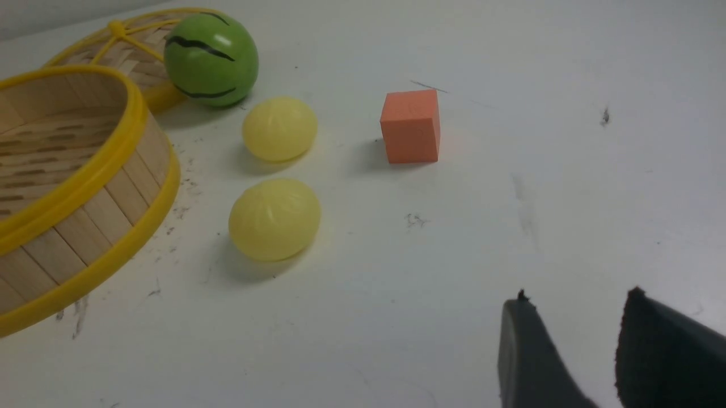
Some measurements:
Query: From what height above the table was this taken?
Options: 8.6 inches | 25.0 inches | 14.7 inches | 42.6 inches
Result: 8.6 inches
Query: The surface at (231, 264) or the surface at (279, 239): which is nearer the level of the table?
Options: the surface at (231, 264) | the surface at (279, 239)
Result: the surface at (231, 264)
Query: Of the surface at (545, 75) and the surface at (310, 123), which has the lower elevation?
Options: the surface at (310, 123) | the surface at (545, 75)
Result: the surface at (545, 75)
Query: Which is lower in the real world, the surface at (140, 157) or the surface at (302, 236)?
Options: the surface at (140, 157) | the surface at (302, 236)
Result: the surface at (302, 236)
